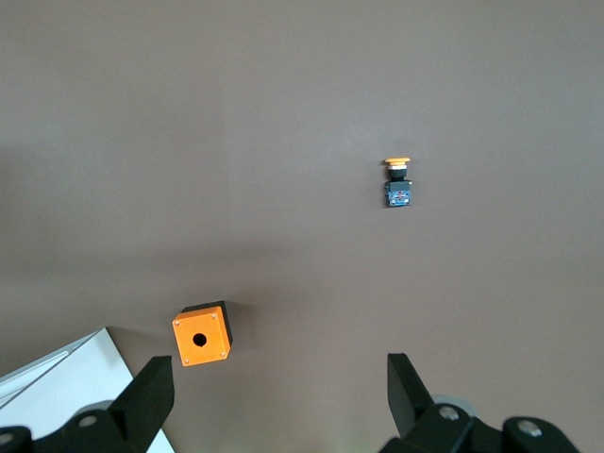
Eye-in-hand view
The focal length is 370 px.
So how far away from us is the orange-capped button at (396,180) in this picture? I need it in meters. Maybe 0.583 m.
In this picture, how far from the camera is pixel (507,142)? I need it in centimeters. I'd say 60.1 cm.
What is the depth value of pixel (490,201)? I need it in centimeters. Close to 61.2 cm.
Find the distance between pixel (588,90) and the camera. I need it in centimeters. Pixel (588,90) sits about 59.3 cm away.
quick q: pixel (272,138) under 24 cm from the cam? no
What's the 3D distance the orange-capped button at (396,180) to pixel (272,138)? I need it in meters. It's about 0.212 m.
